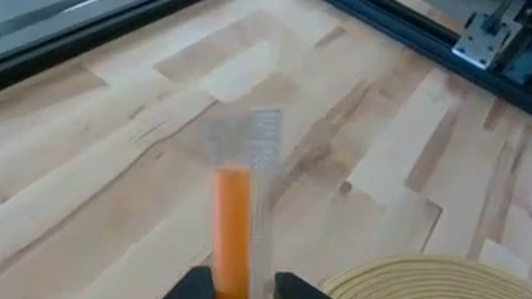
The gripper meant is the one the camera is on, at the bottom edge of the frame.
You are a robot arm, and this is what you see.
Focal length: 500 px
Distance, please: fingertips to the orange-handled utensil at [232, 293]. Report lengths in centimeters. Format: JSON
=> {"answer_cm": 1.5}
